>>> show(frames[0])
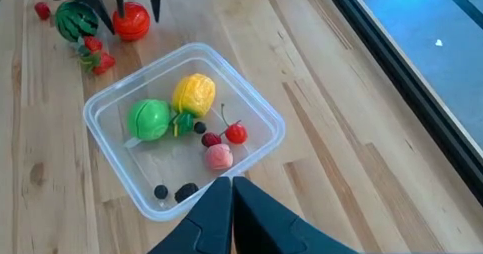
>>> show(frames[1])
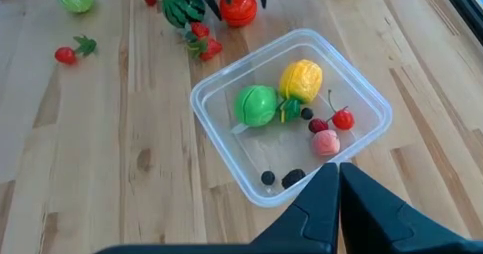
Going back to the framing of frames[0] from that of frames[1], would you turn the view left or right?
right
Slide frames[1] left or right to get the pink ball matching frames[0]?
left
